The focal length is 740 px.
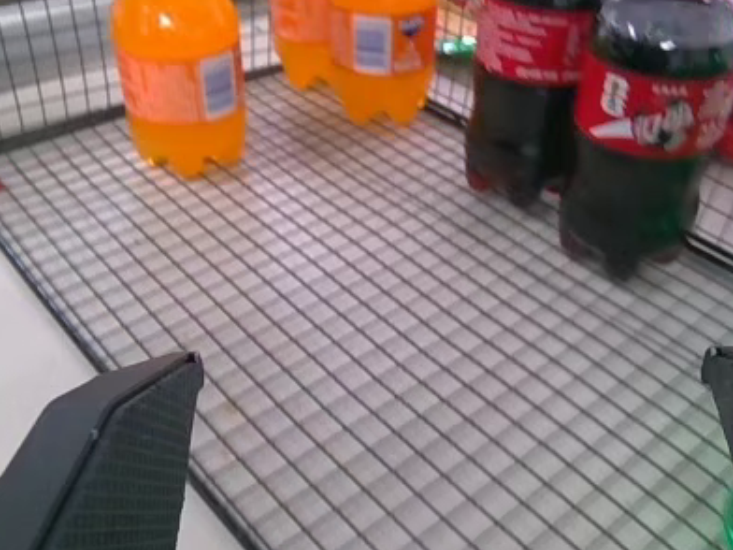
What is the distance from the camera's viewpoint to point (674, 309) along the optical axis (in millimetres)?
331

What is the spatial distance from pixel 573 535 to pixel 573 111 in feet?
0.644

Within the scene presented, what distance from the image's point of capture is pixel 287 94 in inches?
19.17

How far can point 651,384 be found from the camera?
0.967ft

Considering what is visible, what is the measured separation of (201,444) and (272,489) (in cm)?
3.3

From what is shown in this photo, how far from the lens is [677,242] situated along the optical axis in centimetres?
34.1

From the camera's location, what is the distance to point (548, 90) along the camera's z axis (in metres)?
0.336

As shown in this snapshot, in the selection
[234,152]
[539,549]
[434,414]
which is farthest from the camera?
[234,152]

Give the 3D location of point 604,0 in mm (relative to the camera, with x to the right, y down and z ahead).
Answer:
(100, -114, 315)

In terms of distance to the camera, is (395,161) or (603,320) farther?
(395,161)

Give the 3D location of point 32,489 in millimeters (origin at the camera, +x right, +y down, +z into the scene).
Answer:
(-29, 19, 64)

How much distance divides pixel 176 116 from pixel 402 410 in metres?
0.195

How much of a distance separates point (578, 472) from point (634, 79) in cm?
14.8

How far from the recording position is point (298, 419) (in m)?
0.275

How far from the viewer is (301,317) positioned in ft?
1.049

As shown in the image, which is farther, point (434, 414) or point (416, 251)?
point (416, 251)

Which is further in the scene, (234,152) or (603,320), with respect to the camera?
(234,152)

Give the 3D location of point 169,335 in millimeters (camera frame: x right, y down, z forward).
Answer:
(-81, 25, 308)

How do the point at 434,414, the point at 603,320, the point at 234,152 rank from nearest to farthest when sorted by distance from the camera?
the point at 434,414
the point at 603,320
the point at 234,152

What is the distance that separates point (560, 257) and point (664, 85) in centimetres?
10.1

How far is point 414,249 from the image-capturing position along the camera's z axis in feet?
1.181

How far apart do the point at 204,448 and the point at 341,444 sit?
0.160 feet

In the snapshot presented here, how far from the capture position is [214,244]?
359 millimetres
